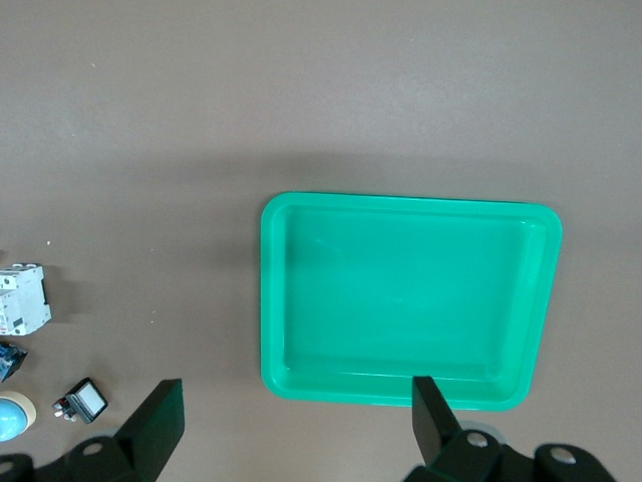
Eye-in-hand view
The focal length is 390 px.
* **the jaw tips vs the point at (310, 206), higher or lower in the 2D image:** lower
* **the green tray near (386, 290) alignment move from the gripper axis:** 91 mm to the right and 35 mm down
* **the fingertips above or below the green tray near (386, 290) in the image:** below
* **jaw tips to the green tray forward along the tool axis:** 310 mm
